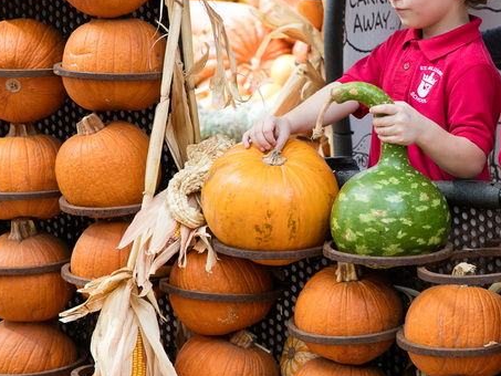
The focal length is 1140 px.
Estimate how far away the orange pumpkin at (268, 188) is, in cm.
293.4
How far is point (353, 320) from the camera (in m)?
2.900
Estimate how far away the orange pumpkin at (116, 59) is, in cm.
321.7
